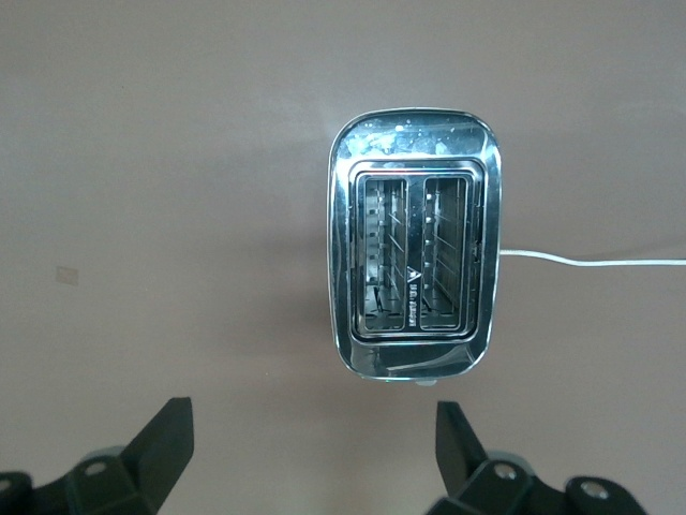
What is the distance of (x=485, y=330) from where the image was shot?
0.39 m

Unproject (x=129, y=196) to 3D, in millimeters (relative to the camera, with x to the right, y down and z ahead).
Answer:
(-283, -81, 539)

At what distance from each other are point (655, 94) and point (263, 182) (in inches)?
20.11

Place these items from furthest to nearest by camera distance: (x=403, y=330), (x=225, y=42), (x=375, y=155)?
(x=225, y=42) → (x=403, y=330) → (x=375, y=155)

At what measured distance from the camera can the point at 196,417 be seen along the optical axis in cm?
60.3

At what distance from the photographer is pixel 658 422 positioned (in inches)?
24.00

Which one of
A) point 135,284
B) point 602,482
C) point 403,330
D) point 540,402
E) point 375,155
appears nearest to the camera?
point 602,482

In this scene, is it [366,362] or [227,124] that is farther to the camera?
[227,124]

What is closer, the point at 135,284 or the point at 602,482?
the point at 602,482

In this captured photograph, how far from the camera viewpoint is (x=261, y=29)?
1.648ft

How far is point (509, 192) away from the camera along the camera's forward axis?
543 millimetres

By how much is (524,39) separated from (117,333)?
2.163ft

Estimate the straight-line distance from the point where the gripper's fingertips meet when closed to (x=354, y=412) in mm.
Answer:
470

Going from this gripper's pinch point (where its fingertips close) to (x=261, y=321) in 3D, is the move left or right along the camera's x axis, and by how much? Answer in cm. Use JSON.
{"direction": "left", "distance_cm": 10.7}

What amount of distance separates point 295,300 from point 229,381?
0.505 ft

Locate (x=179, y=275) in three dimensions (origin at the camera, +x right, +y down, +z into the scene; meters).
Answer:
(-0.225, 0.022, 0.561)

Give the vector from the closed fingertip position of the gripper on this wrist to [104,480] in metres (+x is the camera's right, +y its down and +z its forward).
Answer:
(-0.051, -0.003, -0.059)

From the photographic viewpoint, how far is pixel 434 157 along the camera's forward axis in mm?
352

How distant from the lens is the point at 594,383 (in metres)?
0.60

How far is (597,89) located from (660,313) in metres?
0.32

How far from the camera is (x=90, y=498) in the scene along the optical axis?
3.80 inches

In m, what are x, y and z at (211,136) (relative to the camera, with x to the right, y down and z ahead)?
(-0.171, -0.156, 0.526)

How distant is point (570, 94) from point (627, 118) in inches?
3.20

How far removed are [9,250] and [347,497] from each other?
0.59 m

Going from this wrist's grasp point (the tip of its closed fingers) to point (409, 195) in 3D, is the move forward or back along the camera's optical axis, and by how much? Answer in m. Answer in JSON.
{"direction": "forward", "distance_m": 0.199}

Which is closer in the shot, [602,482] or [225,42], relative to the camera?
[602,482]

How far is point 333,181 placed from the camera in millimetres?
362
